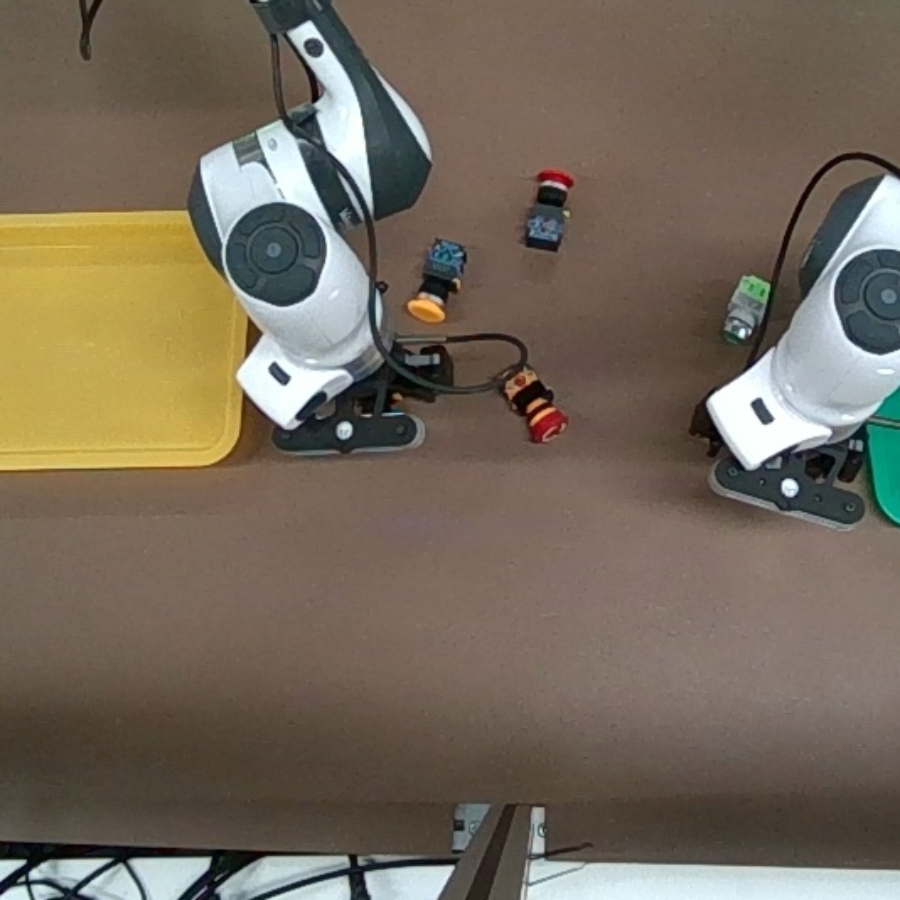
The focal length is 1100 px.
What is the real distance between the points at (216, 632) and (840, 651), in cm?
57.4
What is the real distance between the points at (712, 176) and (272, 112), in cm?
47.8
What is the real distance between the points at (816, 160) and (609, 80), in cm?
24.0
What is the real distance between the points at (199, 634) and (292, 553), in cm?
11.0
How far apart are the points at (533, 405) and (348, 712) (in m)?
0.327
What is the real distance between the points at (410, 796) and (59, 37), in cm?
88.0
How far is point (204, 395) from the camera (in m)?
1.084
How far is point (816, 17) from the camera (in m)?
1.227
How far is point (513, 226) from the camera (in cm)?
114.4
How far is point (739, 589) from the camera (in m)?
1.028
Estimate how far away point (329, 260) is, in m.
0.746
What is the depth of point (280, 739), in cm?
98.2
